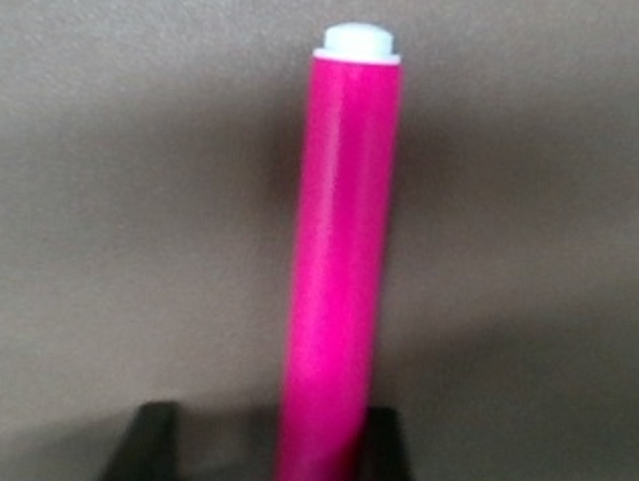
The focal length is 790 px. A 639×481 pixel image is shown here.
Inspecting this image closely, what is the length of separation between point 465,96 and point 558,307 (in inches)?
1.77

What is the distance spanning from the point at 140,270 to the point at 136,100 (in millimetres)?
32

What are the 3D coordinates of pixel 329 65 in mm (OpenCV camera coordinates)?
(2, -28, 124)

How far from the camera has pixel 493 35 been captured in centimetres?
13.8

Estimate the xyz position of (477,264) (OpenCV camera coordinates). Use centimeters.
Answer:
(3.0, 0.4, 15.1)

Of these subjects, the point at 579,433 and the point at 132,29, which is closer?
the point at 132,29

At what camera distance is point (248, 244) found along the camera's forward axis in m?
0.149

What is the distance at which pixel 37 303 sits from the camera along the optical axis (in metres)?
0.151

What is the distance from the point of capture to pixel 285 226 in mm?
148

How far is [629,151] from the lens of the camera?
0.144 m

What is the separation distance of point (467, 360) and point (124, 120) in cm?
8.0

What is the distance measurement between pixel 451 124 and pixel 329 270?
0.036 m

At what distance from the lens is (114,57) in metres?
0.138

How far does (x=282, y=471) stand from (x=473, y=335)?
0.044 m

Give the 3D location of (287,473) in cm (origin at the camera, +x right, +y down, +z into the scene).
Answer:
(-0.6, 4.2, 14.9)

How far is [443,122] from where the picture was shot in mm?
143

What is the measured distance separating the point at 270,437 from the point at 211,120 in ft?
0.210

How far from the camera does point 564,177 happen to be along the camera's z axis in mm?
146

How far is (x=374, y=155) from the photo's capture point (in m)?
0.129

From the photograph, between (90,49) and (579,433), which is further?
(579,433)
